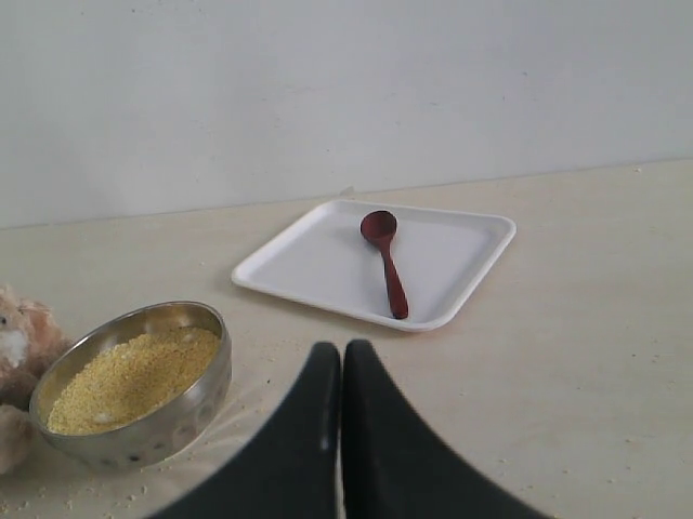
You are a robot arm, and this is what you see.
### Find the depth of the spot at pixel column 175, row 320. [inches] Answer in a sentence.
In camera coordinates, the spot at pixel column 175, row 320 has a depth of 17.5in.

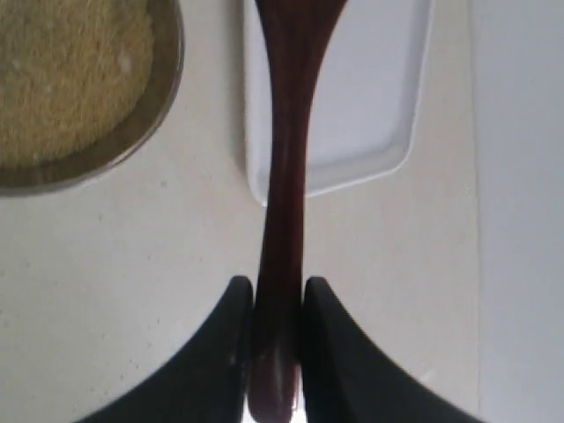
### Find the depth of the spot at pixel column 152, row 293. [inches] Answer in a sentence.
In camera coordinates, the spot at pixel column 152, row 293 has a depth of 12.8in.

